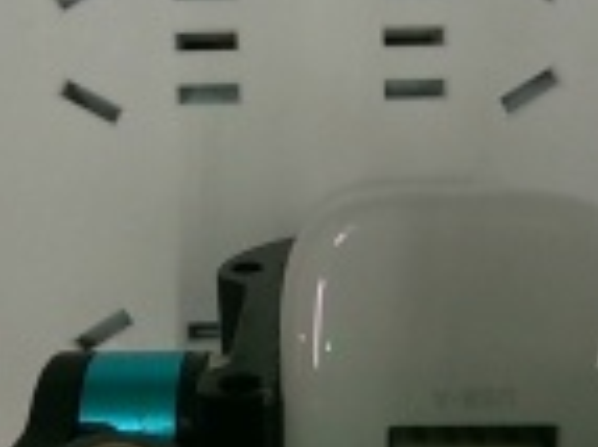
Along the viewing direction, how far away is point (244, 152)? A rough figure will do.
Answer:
roughly 11 centimetres
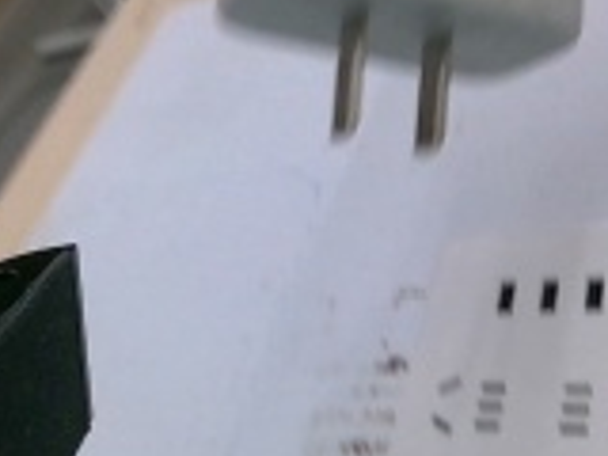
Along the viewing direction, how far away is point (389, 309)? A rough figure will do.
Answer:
roughly 33 centimetres
